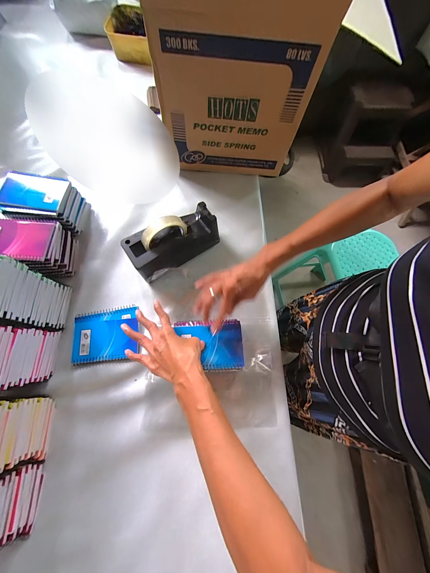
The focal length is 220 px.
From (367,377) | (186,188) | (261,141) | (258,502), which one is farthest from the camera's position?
(186,188)

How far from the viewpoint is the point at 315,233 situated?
0.339m

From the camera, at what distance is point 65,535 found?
1.151ft

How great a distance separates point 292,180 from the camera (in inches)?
66.89

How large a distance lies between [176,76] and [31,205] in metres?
0.386

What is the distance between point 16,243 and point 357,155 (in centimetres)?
204.9

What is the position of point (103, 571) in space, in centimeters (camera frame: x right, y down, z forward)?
(-17.7, 45.1, 34.1)

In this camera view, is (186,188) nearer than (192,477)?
No

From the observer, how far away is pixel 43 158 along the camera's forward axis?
1.998ft

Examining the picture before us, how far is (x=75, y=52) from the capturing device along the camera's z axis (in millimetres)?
748

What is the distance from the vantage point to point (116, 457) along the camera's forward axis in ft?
1.266

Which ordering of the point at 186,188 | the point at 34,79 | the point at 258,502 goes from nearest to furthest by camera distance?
1. the point at 258,502
2. the point at 186,188
3. the point at 34,79

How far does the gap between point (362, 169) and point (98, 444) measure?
2175 millimetres

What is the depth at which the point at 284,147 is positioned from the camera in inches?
20.42

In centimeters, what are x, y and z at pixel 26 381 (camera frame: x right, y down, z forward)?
(-31.8, 16.0, 36.4)

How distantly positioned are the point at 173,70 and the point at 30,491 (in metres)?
0.772

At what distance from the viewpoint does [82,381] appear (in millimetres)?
430

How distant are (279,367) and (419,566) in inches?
53.23

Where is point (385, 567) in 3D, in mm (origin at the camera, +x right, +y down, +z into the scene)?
(685, 1129, 865)

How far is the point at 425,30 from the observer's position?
1.401 meters

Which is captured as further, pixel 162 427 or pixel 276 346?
pixel 276 346

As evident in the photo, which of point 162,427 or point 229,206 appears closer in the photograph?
point 162,427

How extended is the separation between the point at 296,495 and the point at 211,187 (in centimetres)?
78.1
